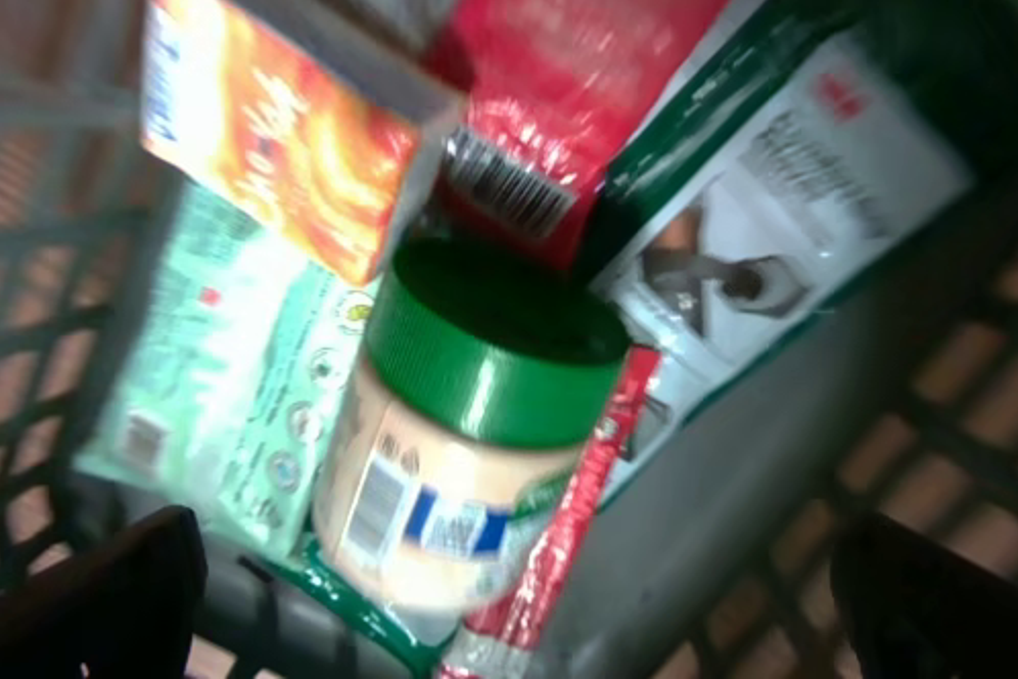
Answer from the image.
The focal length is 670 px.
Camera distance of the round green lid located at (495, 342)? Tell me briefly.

It's about 5.6 inches away.

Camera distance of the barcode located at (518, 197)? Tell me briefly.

It's about 7.1 inches away.

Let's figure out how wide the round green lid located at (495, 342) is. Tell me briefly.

That'd be about 2.3 inches.

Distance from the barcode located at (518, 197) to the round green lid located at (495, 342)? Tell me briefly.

I get 2.1 inches.

